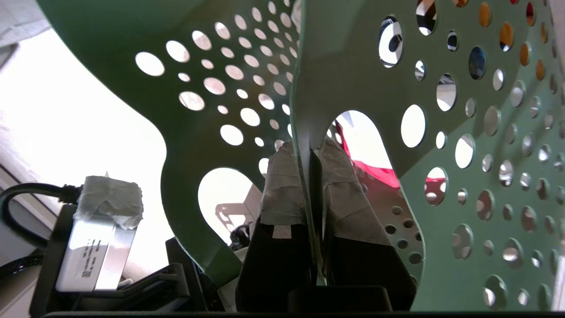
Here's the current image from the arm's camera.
Quick check: how far is the surface at (55, 163) from the surface at (126, 160)? Use a full sentence. A straight line from the surface at (55, 163) to the surface at (126, 160) would be 0.421 meters long.
The surface at (55, 163) is less than 0.43 meters from camera, true? Yes or no? No.
Guess how far the surface at (113, 152) is from the lens. Use a full sentence. By my estimate, the surface at (113, 152) is 0.869 meters from the camera.
What distance is the surface at (49, 78) from the camera at? Use a full sentence. Measured from the camera, the surface at (49, 78) is 0.783 meters away.
